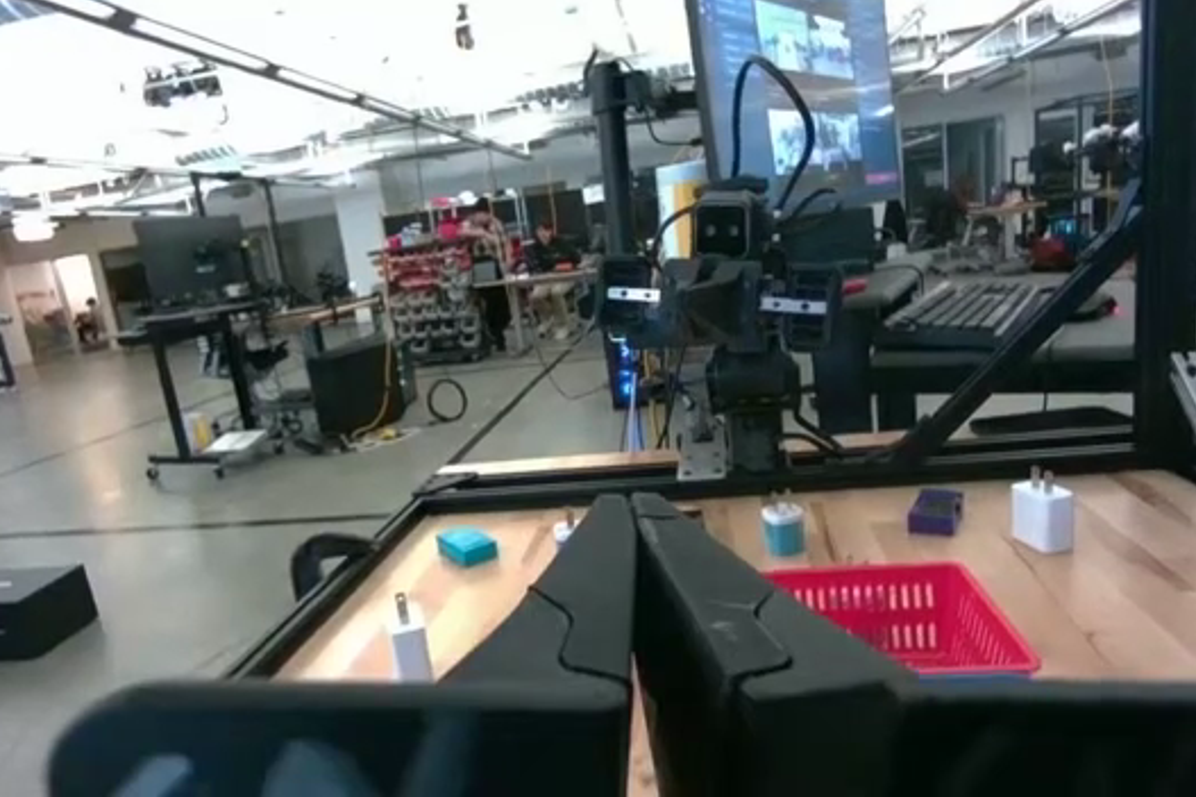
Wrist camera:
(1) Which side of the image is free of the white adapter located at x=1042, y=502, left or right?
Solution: Left.
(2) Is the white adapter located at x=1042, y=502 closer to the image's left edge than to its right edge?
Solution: No.
